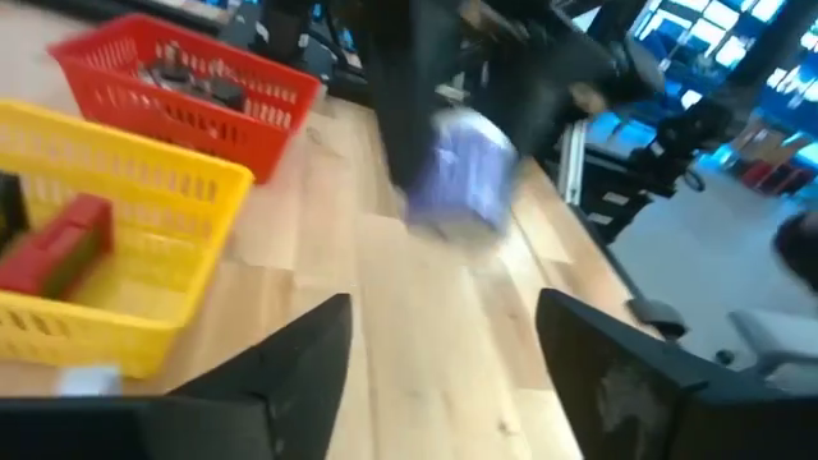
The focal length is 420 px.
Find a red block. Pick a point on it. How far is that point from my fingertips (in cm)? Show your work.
Where the fingertips would meet: pixel (450, 306), depth: about 11.0 cm
Red block: pixel (58, 243), depth: about 17.7 cm
Ahead = object depth - fingertip depth = 17.7 - 11.0 = 6.7 cm
Right of the fingertips: about -16.3 cm
Down from the fingertips: about -1.5 cm
Total distance = sqrt(ahead^2 + right^2 + down^2) = sqrt(6.7^2 + (-16.3)^2 + (-1.5)^2) = 17.7 cm
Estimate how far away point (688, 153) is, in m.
0.627
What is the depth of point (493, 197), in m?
0.134
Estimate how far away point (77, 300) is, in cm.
19.5
